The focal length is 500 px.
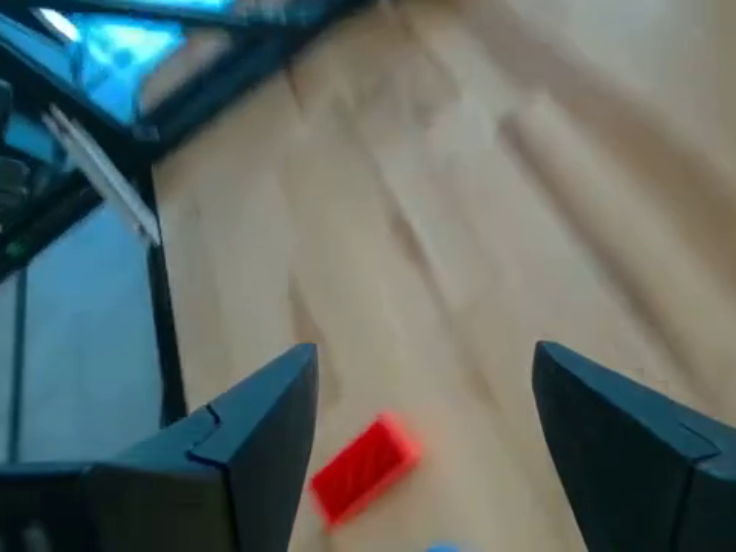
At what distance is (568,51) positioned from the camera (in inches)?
14.29

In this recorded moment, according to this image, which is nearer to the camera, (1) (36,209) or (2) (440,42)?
(2) (440,42)

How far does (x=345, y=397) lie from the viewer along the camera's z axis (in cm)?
33.8

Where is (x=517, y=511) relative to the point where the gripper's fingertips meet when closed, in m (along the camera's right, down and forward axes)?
(0.067, 0.108, 0.155)

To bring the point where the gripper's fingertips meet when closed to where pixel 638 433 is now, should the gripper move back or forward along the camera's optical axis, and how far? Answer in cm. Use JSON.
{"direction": "back", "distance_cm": 4.2}

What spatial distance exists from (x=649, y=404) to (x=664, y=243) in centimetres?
24.8

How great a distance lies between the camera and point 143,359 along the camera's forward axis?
45.0cm

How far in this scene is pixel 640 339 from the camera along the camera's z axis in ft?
0.88

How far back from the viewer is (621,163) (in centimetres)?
31.2

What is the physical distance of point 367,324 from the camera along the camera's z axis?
35.3 cm

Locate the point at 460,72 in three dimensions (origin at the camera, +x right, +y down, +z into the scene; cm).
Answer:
(7.6, -16.6, 40.4)

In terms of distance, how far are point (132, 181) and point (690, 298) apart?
1.765 ft

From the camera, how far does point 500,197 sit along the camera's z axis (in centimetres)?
34.2

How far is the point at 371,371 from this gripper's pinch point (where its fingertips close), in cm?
23.3

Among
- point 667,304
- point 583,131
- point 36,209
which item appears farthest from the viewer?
point 36,209

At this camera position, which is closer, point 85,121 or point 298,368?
point 298,368

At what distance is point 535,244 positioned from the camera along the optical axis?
12.49 inches

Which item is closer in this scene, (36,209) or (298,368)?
(298,368)

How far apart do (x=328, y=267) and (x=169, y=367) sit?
166mm

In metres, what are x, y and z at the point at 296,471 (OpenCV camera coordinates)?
(-0.013, 0.035, 0.088)

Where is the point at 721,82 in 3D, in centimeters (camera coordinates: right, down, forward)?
(22.1, -12.1, 30.1)

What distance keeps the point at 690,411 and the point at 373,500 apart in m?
0.26

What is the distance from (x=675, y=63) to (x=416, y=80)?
194 mm

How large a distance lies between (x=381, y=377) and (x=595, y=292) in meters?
0.14

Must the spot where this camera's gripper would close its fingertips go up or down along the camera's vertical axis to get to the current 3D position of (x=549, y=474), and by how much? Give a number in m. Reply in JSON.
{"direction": "down", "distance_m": 0.088}

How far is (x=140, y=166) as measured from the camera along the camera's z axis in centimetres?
54.9

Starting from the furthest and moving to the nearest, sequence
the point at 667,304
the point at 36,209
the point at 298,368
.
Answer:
the point at 36,209 > the point at 667,304 > the point at 298,368
